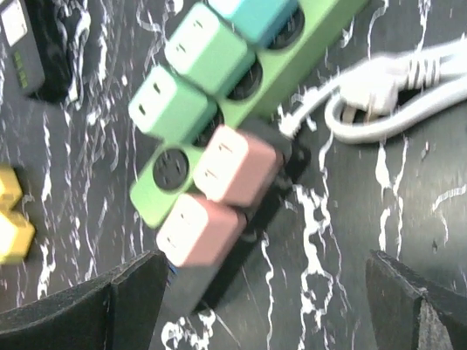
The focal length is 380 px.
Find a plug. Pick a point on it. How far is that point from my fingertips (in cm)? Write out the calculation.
Where the fingertips would meet: at (263, 258), depth ≈ 14.9 cm
Plug: at (209, 54), depth ≈ 23.7 cm
Forward = object depth - fingertip depth = 23.7 - 14.9 = 8.8 cm
Right of the fingertips ≈ -3.8 cm
Down from the fingertips ≈ -11.7 cm
Distance = sqrt(forward^2 + right^2 + down^2) = sqrt(8.8^2 + (-3.8)^2 + (-11.7)^2) = 15.1 cm
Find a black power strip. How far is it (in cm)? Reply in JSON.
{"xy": [27, 17], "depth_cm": 38.9}
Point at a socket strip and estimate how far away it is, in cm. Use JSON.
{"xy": [196, 283], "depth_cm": 28.0}
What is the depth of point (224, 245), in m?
0.257
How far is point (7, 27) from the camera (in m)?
0.403
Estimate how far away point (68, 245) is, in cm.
39.7
